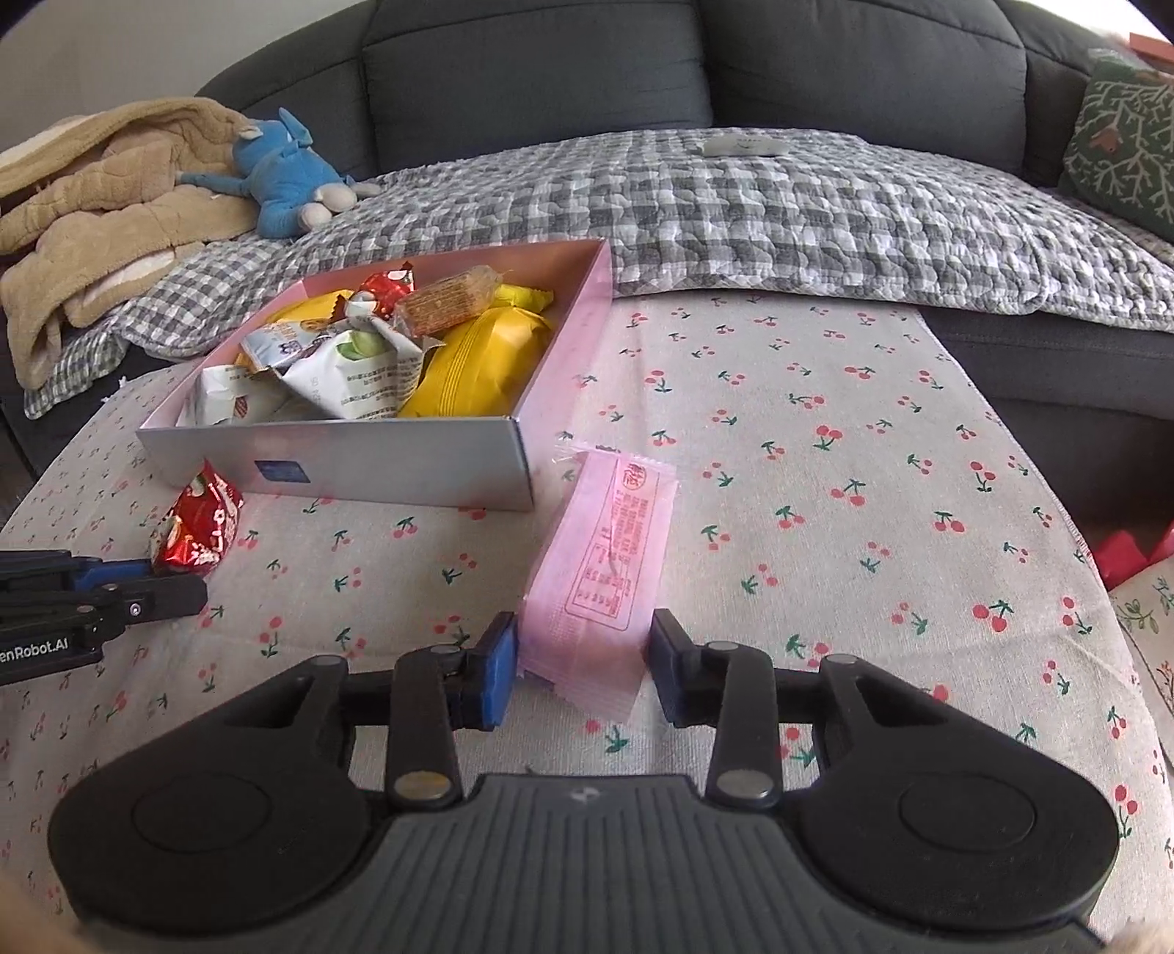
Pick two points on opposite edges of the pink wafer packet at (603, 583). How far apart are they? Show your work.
Real span ≈ 3.1 cm
Edges: (534, 571), (656, 593)
Apparent span = √((656 − 534)² + (593 − 571)²) = 124 px
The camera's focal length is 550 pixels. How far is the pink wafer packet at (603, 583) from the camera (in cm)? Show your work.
Distance from the camera = focal length × real span / apparent span = 550 × 3.1 / 124 = 13.8 cm
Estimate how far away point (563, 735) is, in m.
0.143
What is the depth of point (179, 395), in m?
0.270
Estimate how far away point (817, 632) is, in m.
0.156
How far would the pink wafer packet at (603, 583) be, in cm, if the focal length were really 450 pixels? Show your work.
Distance from the camera = focal length × real span / apparent span = 450 × 3.1 / 124 = 11.2 cm
